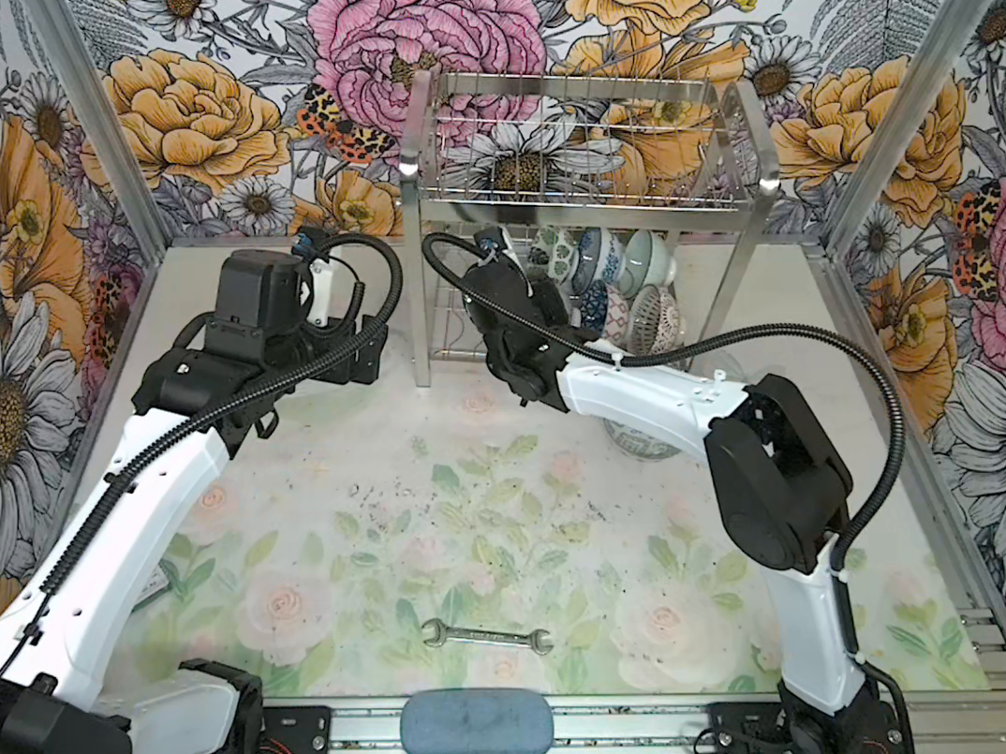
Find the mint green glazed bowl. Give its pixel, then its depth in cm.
(647, 259), 105.2 cm
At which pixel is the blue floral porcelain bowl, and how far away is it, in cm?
(612, 250), 105.4 cm
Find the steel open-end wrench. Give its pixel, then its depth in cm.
(443, 631), 82.2 cm
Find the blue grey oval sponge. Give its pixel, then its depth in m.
(435, 725), 0.745 m
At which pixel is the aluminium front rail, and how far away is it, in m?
(961, 741), 0.783 m
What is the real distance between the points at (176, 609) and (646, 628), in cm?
55.5
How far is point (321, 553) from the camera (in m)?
0.89
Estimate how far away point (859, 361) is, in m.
0.54
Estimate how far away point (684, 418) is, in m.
0.58
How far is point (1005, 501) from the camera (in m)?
0.90
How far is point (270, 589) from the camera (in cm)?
86.1
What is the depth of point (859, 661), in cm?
61.4
